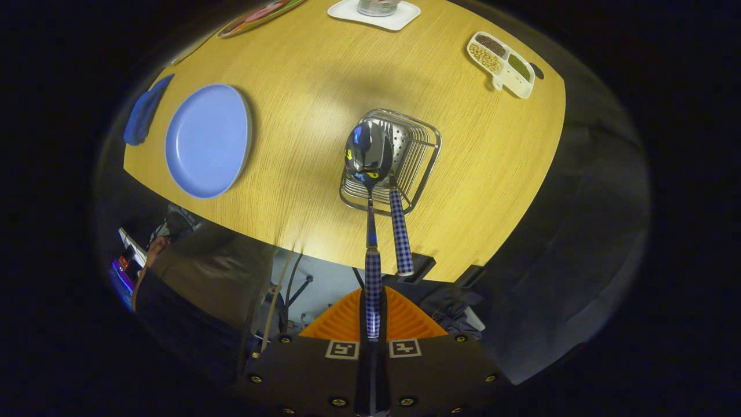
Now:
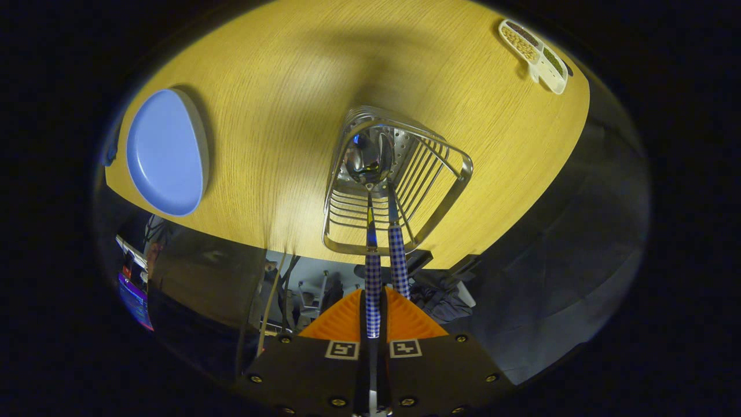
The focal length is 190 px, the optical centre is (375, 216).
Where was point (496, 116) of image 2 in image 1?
[472, 125]
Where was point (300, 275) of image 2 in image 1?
[304, 307]
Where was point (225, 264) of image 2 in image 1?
[232, 265]
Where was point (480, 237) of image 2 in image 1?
[480, 245]
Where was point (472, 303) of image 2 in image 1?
[481, 327]
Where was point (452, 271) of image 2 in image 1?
[457, 285]
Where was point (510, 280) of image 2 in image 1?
[519, 297]
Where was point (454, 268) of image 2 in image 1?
[459, 280]
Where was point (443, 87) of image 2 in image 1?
[427, 105]
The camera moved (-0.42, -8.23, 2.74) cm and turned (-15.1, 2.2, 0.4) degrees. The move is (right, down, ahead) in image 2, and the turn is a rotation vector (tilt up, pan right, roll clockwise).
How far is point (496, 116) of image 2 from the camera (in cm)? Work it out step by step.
Match in image 1: (472, 125)
Lens distortion: too large to triangulate
Estimated depth ≈ 16.5 cm
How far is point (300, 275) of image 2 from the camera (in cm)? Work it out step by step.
Match in image 1: (304, 307)
Lens distortion: too large to triangulate
Estimated depth ≈ 150.6 cm
